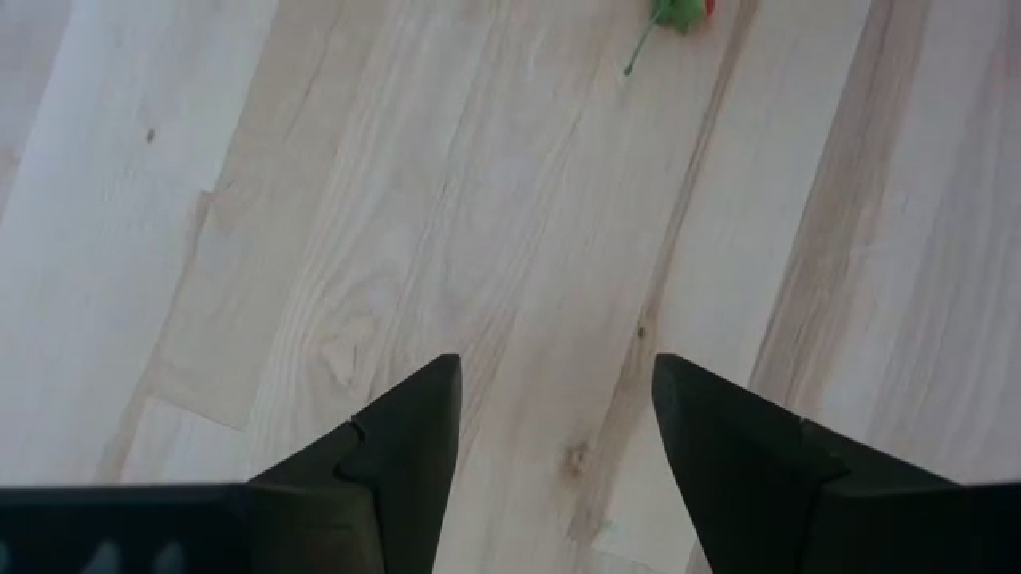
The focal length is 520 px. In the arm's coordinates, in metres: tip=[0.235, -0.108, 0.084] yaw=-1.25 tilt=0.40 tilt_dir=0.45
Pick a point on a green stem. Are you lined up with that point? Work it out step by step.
Green stem: at (643, 34)
Where the gripper would land: (554, 351)
Offset right in the picture ≈ 0.036 m
Offset up in the picture ≈ 0.123 m
Picture right, in the arm's axes = (cos(yaw), sin(yaw)) = (cos(-1.25), sin(-1.25)) = (0.315, -0.949)
Picture up, in the arm's axes = (-sin(yaw), cos(yaw)) = (0.949, 0.315)
Move = offset right × picture right + offset up × picture up = 0.036 × (0.315, -0.949) + 0.123 × (0.949, 0.315) = (0.128, 0.005) m
Goal = tip + move = (0.235, -0.108) + (0.128, 0.005) = (0.363, -0.103) m
Distance to move = √(0.128² + 0.005²) = 0.128 m
Lined up (within 0.02 m)? 0.128 ≥ 0.02, so no
